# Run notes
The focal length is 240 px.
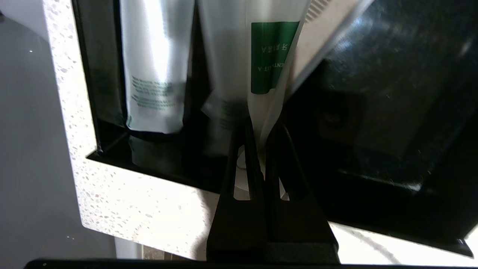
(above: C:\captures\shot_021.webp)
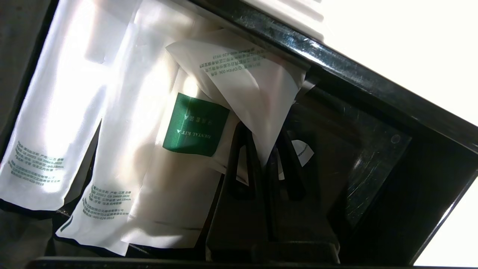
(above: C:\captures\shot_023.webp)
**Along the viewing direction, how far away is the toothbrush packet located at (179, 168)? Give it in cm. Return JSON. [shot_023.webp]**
{"result_cm": 13.3}

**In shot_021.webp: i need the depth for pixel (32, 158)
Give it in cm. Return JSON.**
{"result_cm": 97.4}

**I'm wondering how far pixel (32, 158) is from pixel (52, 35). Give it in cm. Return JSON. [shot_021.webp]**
{"result_cm": 108.8}

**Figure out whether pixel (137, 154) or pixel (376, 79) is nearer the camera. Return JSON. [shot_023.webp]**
{"result": "pixel (376, 79)"}

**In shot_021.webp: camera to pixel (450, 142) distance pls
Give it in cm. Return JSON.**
{"result_cm": 13.5}

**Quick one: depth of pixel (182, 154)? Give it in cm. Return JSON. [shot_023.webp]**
{"result_cm": 13.0}

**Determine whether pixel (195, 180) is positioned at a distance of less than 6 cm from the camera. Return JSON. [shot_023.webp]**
{"result": false}

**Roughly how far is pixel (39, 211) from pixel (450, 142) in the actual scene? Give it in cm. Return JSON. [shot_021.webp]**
{"result_cm": 152.2}

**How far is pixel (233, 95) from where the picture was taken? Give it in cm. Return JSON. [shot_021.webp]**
{"result_cm": 12.9}

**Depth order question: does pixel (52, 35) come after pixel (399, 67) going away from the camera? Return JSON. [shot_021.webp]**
{"result": true}

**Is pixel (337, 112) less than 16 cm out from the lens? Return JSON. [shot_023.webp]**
{"result": true}

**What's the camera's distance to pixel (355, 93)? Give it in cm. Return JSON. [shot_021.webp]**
{"result_cm": 13.4}

